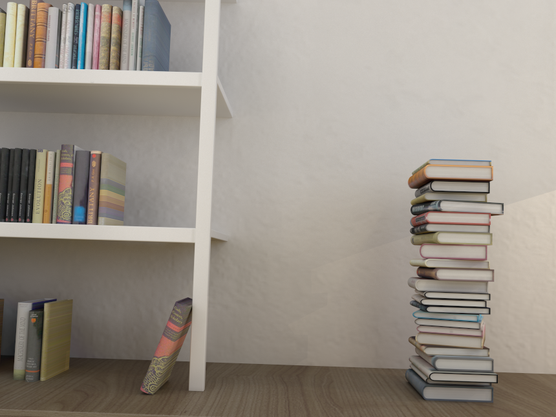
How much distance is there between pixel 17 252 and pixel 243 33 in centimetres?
118

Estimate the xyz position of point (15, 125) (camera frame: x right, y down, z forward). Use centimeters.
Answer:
(-99, -31, 219)

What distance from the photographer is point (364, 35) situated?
7.15 feet

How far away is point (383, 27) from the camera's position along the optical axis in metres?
2.18

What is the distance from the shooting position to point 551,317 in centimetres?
207

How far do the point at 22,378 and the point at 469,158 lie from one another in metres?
1.68

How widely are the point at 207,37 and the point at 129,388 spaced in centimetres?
105

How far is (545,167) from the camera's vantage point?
2.12 meters

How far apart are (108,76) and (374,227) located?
105 centimetres

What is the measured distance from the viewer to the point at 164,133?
217cm

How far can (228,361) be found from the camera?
6.85ft

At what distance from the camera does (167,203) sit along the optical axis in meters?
2.15

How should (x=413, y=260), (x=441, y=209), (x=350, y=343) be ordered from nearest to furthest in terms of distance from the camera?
1. (x=441, y=209)
2. (x=413, y=260)
3. (x=350, y=343)

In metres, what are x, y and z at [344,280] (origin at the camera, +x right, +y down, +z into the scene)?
(0.25, 0.27, 2.10)

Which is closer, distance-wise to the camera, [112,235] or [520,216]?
[112,235]

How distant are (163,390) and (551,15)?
192 centimetres

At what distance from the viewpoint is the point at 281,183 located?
84.3 inches

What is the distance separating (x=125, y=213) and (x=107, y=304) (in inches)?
13.5

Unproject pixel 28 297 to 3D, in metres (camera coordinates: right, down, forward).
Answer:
(-0.92, 0.33, 2.13)

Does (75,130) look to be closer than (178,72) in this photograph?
No

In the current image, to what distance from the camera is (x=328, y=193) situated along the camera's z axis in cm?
213

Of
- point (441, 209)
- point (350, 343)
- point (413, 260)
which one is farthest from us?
point (350, 343)
